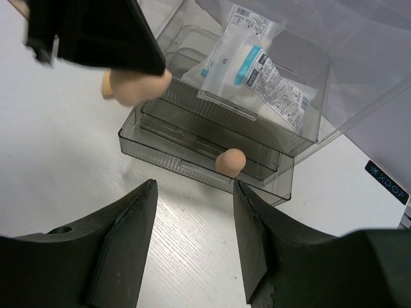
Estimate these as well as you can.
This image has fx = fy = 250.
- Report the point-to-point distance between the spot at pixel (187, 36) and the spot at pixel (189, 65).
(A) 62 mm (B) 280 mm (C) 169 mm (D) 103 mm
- (A) 62 mm
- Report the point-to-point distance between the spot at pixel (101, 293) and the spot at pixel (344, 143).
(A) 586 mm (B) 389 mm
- (A) 586 mm
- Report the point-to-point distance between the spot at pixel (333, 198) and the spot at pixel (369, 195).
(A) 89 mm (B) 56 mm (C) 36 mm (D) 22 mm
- (A) 89 mm
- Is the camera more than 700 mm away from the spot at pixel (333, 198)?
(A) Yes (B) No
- (B) No
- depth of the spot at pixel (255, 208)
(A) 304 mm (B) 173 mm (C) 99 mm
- (C) 99 mm
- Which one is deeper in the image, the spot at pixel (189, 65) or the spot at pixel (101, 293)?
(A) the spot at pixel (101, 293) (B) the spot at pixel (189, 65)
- (B) the spot at pixel (189, 65)
